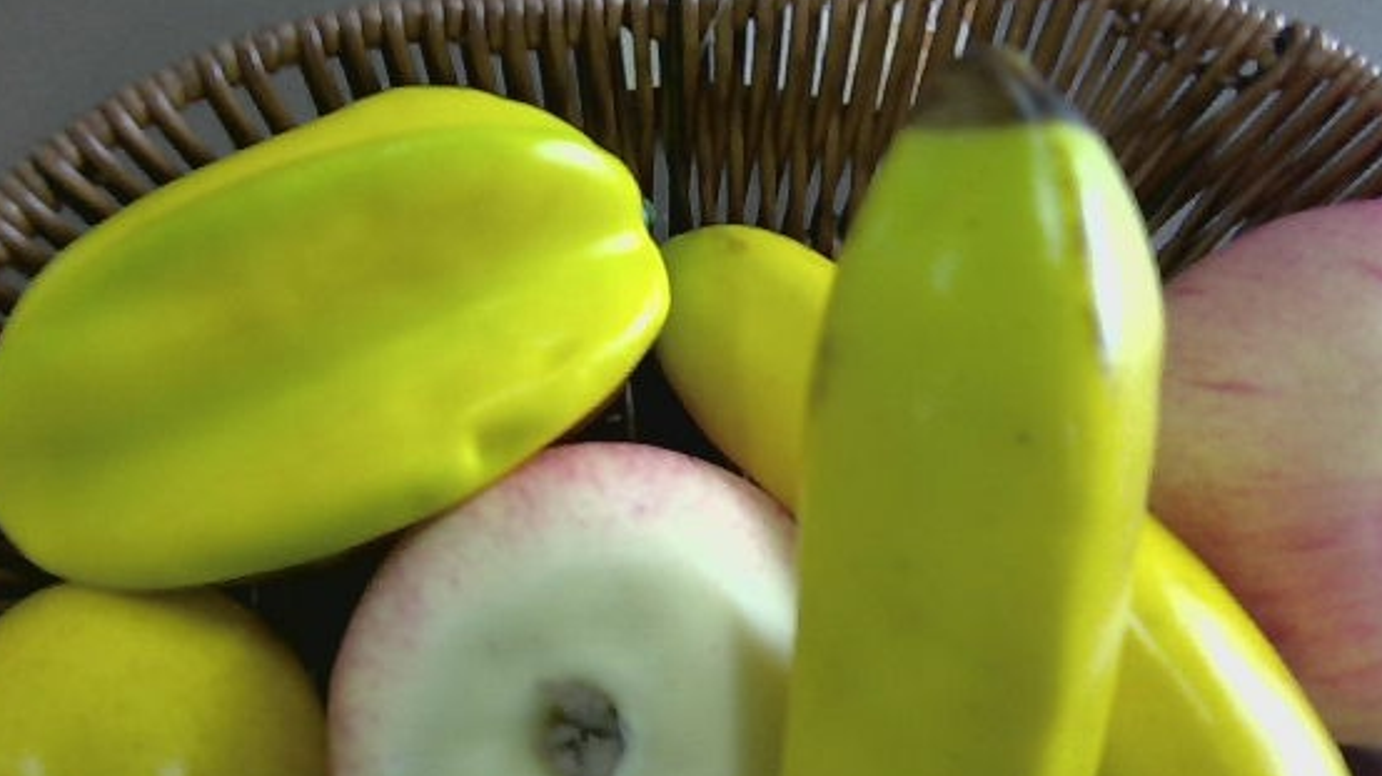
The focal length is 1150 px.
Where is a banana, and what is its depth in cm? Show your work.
Position in the image: (979, 440)
Edge pixels: (801, 561), (1123, 619)
Span in pixels = sqrt((1123 - 801)^2 + (619 - 561)^2) = 327 px
True span: about 2.6 cm
Distance from the camera = focal length * true span / span in pixels = 1150 * 2.6 / 327 = 9.1 cm
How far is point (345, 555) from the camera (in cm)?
15.0
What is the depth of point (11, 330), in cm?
14.7
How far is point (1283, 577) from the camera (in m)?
0.151
